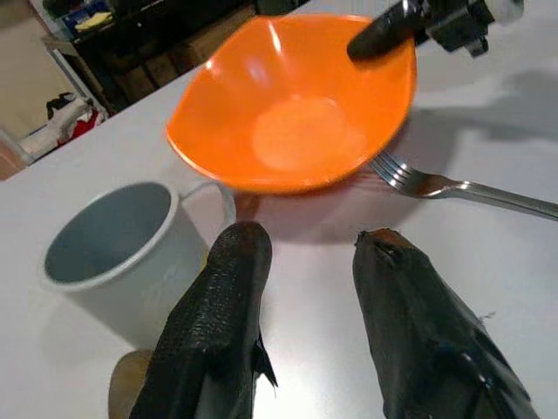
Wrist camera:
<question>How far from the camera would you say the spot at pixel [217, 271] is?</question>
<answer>Looks like 7.0 centimeters.</answer>
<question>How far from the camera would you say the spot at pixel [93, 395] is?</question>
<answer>Looks like 21.8 centimeters.</answer>
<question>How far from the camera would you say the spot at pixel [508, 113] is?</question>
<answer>Looks like 29.0 centimeters.</answer>
